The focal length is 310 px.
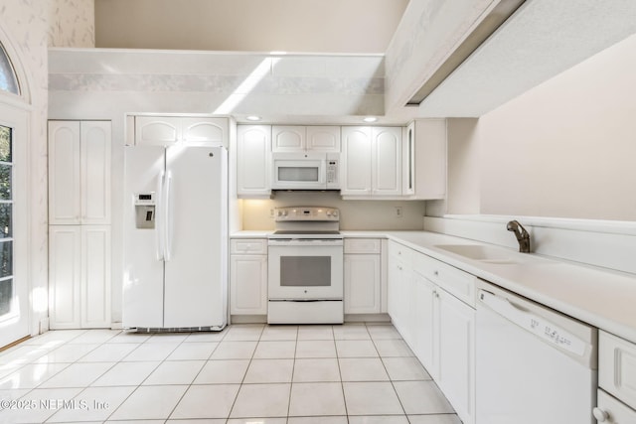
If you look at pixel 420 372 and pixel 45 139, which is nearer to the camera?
pixel 420 372

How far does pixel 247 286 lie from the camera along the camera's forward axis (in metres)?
3.12

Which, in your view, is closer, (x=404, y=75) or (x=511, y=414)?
(x=511, y=414)

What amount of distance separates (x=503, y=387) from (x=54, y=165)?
3.86 metres

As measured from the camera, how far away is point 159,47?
365 centimetres

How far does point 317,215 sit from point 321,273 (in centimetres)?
76

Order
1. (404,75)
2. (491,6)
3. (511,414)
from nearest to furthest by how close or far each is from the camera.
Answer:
(511,414), (491,6), (404,75)

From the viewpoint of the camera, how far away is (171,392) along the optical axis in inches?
77.4

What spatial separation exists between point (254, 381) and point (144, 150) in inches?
86.9

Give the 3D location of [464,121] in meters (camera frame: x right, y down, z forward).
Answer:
(1.49, -0.92, 3.11)

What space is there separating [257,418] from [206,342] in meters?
1.20

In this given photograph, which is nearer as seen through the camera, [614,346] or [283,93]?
[614,346]

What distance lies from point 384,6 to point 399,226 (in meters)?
2.68

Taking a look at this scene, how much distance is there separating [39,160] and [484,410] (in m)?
3.89

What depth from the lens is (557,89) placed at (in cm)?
334

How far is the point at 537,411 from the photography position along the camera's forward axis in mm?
1001

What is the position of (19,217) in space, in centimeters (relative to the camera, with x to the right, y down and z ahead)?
(-262, 5, 268)

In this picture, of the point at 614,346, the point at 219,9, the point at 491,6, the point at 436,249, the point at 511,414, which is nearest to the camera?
the point at 614,346

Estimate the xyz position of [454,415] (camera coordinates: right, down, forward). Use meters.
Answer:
(0.78, 1.17, 1.76)

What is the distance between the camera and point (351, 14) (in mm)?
3689

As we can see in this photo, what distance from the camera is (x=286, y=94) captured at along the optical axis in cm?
312

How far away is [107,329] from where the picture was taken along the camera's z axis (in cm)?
301

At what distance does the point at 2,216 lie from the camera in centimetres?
258
